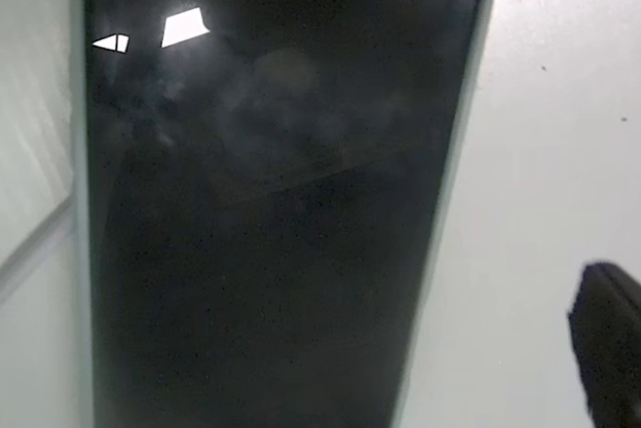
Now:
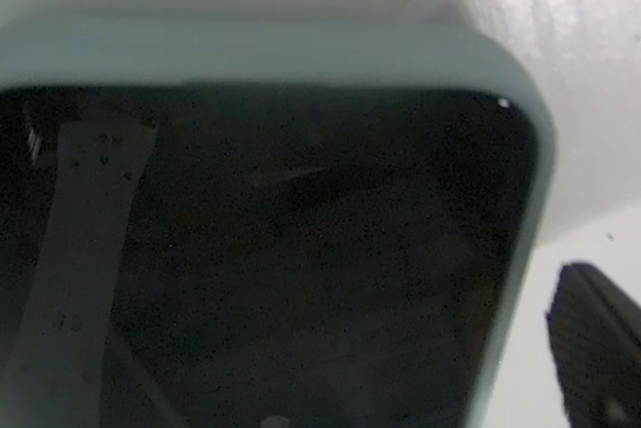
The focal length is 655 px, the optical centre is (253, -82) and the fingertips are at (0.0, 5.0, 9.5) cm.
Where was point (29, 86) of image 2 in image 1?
out of view
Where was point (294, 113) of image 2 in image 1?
out of view
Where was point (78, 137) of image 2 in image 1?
out of view
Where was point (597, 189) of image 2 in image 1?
[532, 24]
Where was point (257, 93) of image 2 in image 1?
out of view
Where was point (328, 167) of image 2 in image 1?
out of view
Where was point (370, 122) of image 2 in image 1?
out of view
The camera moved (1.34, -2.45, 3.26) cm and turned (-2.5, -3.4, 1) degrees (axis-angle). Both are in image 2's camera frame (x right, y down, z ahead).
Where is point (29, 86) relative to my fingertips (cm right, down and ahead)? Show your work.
Match in image 1: out of view, so can't triangulate
Depth ≈ 7.5 cm
Right of the camera = (x - centre x) · depth / focal length = (29 - 253) · 7.5 / 655 = -2.6 cm
Down from the camera = (y - centre y) · depth / focal length = (86 - (-82)) · 7.5 / 655 = 1.9 cm
Offset = (right, down, depth) - fingertips = (-2.6, 1.9, 7.5) - (0.0, 5.0, 9.5) = (-2.6, -3.1, -2.0) cm
Between the fingers? no
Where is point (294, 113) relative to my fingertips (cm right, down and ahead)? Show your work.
Match in image 1: out of view, so can't triangulate
Depth ≈ 7.8 cm
Right of the camera = (x - centre x) · depth / focal length = (294 - 253) · 7.8 / 655 = 0.5 cm
Down from the camera = (y - centre y) · depth / focal length = (113 - (-82)) · 7.8 / 655 = 2.3 cm
Offset = (right, down, depth) - fingertips = (0.5, 2.3, 7.8) - (0.0, 5.0, 9.5) = (0.5, -2.7, -1.7) cm
Between the fingers? no
